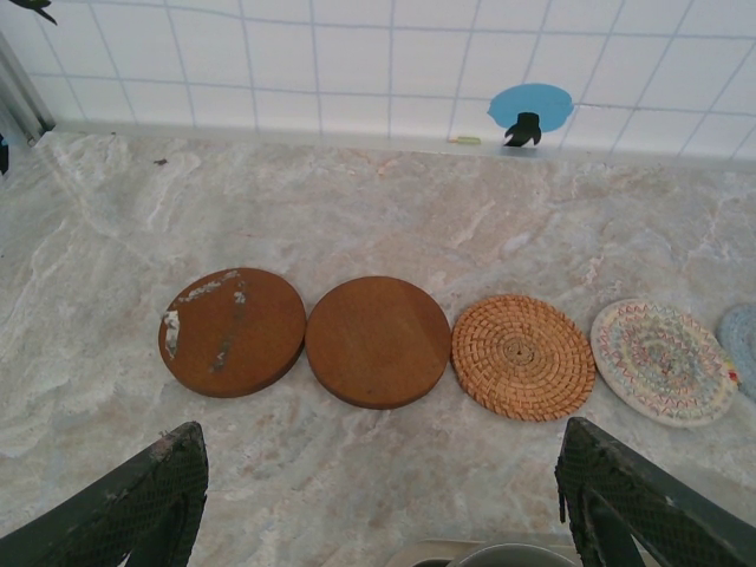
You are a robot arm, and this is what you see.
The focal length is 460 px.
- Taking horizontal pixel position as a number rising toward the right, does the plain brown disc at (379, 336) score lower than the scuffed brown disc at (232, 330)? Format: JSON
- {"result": "no"}
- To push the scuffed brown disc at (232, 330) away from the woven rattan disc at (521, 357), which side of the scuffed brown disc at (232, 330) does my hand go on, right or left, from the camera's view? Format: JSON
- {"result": "right"}
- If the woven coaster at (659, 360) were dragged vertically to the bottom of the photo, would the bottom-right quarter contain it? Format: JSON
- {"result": "yes"}
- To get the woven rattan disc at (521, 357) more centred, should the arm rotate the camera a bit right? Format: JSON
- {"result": "yes"}
